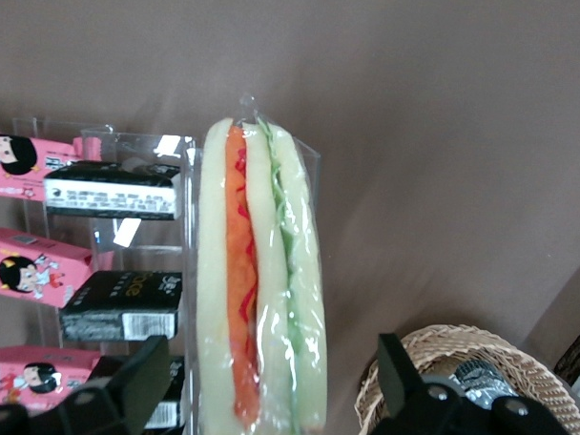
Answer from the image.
jaw tip to the rough woven wicker basket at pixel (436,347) distance = 0.269 m
